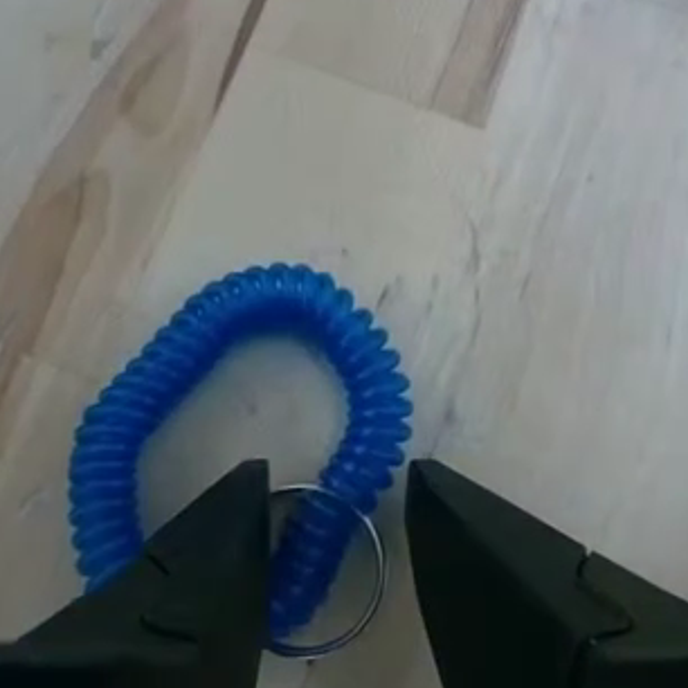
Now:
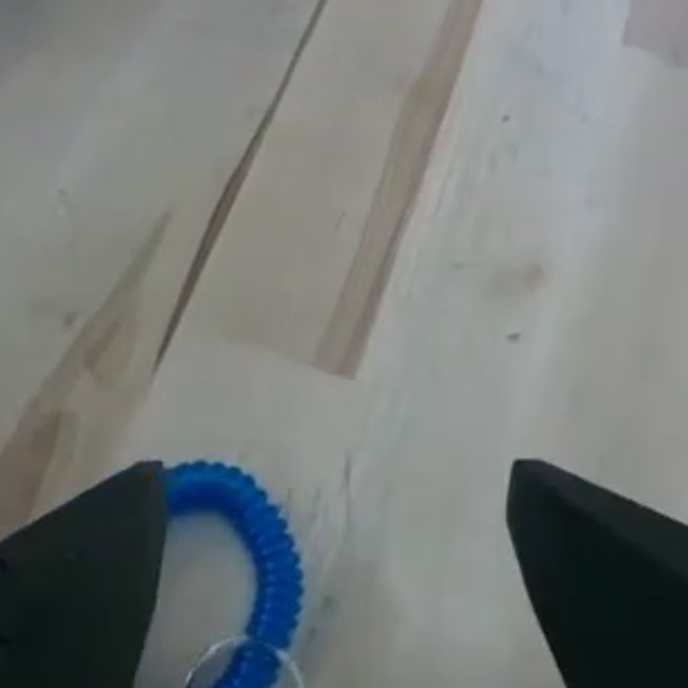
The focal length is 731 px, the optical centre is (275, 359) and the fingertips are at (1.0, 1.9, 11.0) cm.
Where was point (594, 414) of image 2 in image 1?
out of view
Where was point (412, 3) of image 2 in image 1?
out of view
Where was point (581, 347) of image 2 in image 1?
out of view
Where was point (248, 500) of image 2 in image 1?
[330, 309]
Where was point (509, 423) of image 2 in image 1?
out of view
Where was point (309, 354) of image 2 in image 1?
[422, 92]
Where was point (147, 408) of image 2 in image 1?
[203, 160]
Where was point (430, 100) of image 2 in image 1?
out of view
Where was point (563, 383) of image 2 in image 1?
out of view
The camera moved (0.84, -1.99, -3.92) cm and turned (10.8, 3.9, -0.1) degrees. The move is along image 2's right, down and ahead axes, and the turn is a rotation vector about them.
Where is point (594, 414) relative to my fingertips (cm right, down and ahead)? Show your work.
Same point in image 1: out of view, so can't triangulate
Depth by eye ≈ 17.3 cm
Right of the camera = (x - centre x) × depth / focal length = (594 - 275) × 17.3 / 731 = 7.5 cm
Down from the camera = (y - centre y) × depth / focal length = (414 - 359) × 17.3 / 731 = 1.3 cm
Offset = (right, down, depth) - fingertips = (7.5, 1.3, 17.3) - (1.0, 1.9, 11.0) = (6.5, -0.6, 6.3) cm
Between the fingers? no
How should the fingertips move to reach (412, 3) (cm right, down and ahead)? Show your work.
Same point in image 1: out of view, so can't triangulate
Depth by eye ≈ 21.4 cm
Right of the camera = (x - centre x) × depth / focal length = (412 - 275) × 21.4 / 731 = 4.0 cm
Down from the camera = (y - centre y) × depth / focal length = (3 - 359) × 21.4 / 731 = -10.4 cm
Offset = (right, down, depth) - fingertips = (4.0, -10.4, 21.4) - (1.0, 1.9, 11.0) = (3.0, -12.3, 10.4) cm
Between the fingers? no
